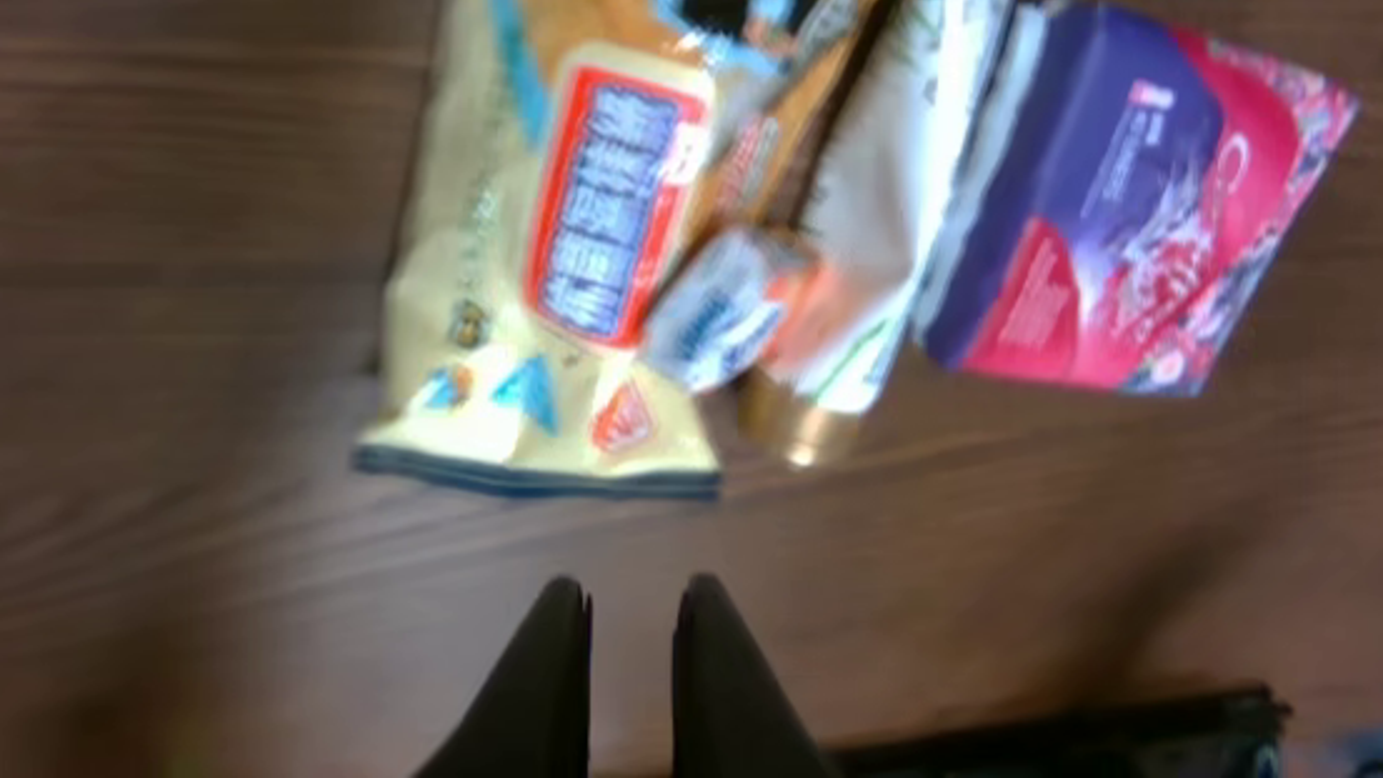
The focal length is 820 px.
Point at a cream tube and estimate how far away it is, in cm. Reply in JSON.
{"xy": [894, 178], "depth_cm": 27.6}
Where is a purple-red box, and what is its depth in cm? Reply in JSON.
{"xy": [1131, 206], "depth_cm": 27.5}
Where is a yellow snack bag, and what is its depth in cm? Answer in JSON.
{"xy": [556, 206], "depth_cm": 26.2}
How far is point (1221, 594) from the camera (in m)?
0.464
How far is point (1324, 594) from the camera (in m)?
0.482
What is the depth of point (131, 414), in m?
0.298
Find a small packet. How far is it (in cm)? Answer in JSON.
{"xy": [731, 303], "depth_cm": 25.1}
